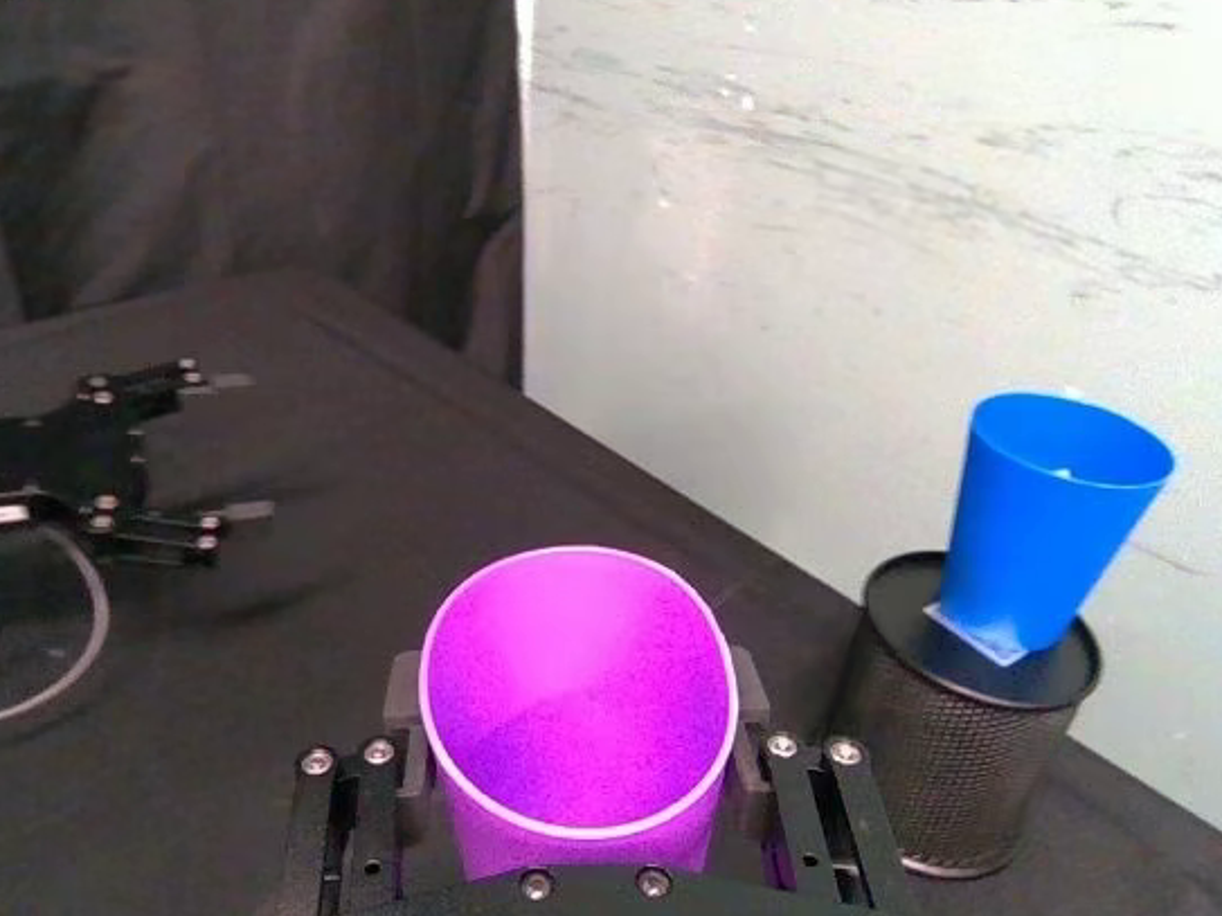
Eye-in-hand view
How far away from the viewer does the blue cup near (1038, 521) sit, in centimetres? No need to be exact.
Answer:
Approx. 30 centimetres.
